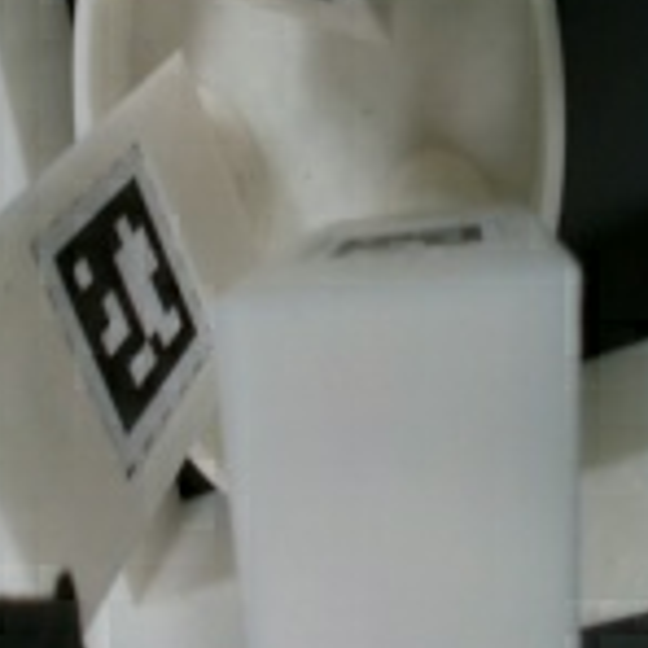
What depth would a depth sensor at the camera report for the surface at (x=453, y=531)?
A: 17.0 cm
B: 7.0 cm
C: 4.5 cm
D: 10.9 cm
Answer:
B: 7.0 cm
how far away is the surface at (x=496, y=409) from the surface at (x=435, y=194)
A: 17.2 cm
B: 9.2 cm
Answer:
B: 9.2 cm
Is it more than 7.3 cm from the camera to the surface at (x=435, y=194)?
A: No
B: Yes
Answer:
B: Yes
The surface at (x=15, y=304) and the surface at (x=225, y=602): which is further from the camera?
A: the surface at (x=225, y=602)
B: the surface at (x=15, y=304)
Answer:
A: the surface at (x=225, y=602)
